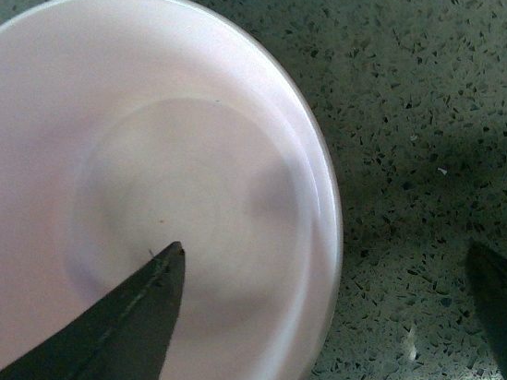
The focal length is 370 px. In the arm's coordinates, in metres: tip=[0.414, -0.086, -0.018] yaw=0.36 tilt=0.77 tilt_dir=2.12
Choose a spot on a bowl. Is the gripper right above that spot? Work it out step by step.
Bowl: at (154, 129)
Spot straight below the gripper: (324, 252)
Gap right in the picture ≈ -0.064 m
Gap up in the picture ≈ 0.043 m
Picture right, in the arm's axes = (cos(yaw), sin(yaw)) = (cos(0.36), sin(0.36)) = (0.936, 0.352)
Picture up, in the arm's axes = (-sin(yaw), cos(yaw)) = (-0.352, 0.936)
Move = gap right × picture right + gap up × picture up = -0.064 × (0.936, 0.352) + 0.043 × (-0.352, 0.936) = (-0.075, 0.018) m
Goal = tip + move = (0.414, -0.086) + (-0.075, 0.018) = (0.339, -0.068) m
Distance to move = √((-0.075)² + 0.018²) = 0.077 m
Lined up (within 0.02 m)? 0.077 ≥ 0.02, so no
